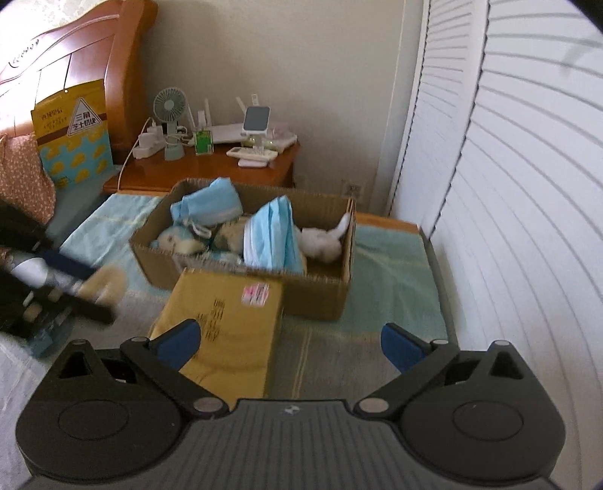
1. Sorting items by how far they are from the camera, farthest first, does the wooden nightstand located at column 155, row 176 come after the blue face mask located at column 271, row 247?
[A] yes
[B] no
[B]
2. Counting the wooden nightstand located at column 155, row 176 and the blue face mask located at column 271, row 247, how many lie further left in the image than the blue face mask located at column 271, row 247: one or none?
[A] one
[B] none
[A]
3. If the robot pushed the blue face mask located at column 271, row 247 sideways toward the wooden nightstand located at column 155, row 176, would it push to the left or right, as seen by the camera?
[A] left
[B] right
[A]
4. To centre the wooden headboard located at column 95, row 58 in a zoomed-in view, which direction should the image itself be dragged, left or right?
[A] right
[B] left
[A]
